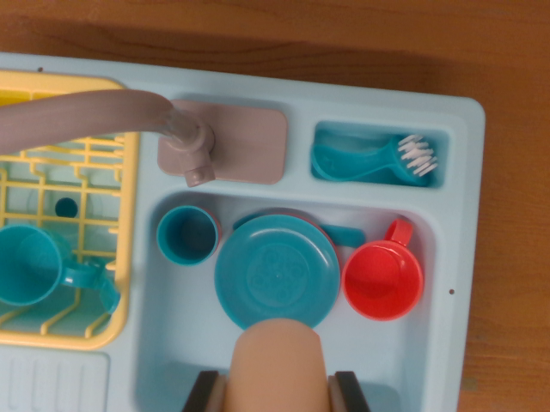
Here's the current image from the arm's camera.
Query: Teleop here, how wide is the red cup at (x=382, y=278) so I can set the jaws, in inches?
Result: About 1.8 inches across.
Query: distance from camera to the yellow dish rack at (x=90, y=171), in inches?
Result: Maybe 12.8 inches.
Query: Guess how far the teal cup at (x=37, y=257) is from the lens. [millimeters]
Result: The camera is 332 millimeters from the teal cup at (x=37, y=257).
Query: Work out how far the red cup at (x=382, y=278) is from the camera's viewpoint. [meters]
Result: It's 0.326 meters away.
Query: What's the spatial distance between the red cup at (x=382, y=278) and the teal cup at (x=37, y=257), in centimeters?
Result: The distance is about 21.6 centimeters.
